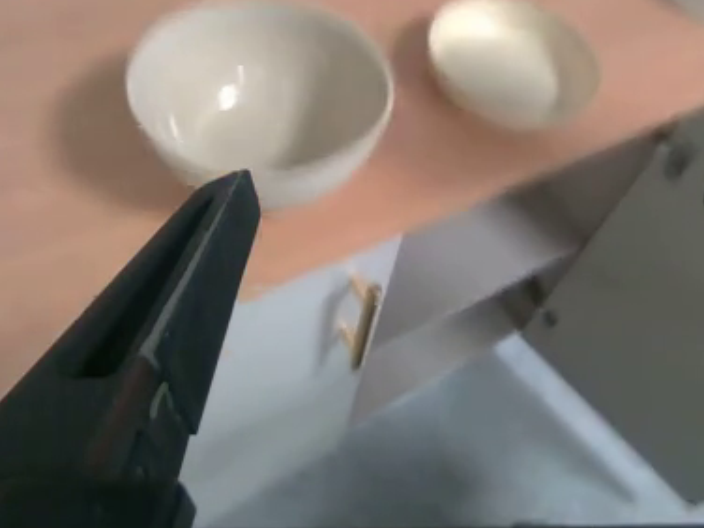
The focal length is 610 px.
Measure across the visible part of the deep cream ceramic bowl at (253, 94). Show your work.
Actual size ≈ 14.0 cm
Endpoints: (133, 53), (379, 138)
Size in pixels = √((379 − 133)² + (138 − 53)²) = 260 px
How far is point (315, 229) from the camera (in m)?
0.373
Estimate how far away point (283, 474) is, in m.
0.912
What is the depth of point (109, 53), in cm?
40.6
